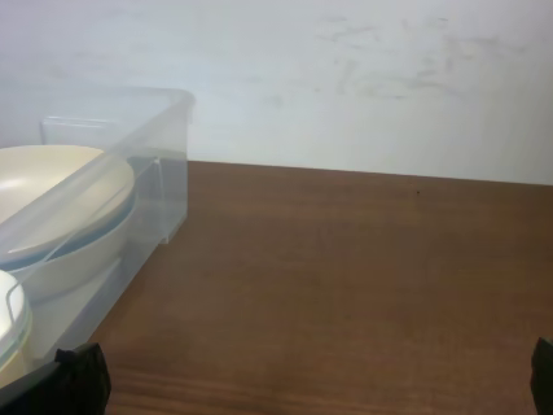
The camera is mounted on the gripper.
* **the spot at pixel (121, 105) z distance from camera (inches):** 19
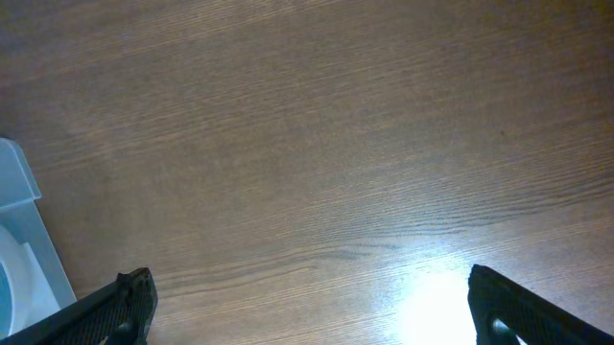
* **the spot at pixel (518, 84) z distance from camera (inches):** 13
